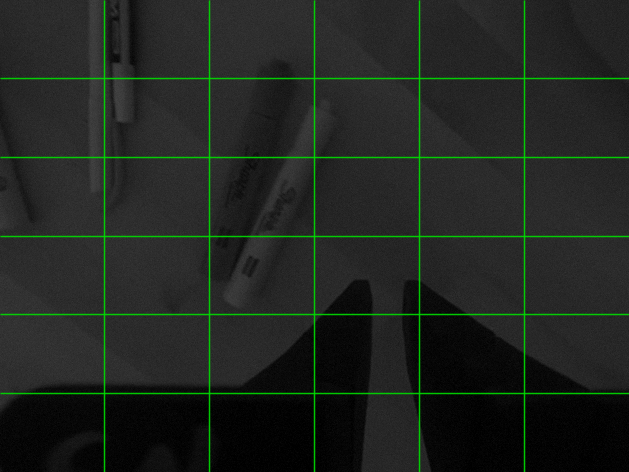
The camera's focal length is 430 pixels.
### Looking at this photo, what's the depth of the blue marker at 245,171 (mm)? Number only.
221

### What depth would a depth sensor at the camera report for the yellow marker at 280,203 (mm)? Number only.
223

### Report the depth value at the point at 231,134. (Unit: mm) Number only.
235

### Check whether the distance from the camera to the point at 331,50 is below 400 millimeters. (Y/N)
Y

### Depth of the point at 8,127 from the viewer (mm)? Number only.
247

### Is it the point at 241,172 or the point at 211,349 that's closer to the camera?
point at 241,172

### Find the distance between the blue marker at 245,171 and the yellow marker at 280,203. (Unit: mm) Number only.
24

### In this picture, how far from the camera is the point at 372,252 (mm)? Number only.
240

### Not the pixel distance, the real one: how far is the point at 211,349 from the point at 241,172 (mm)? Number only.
113

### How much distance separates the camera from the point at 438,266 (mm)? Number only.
237

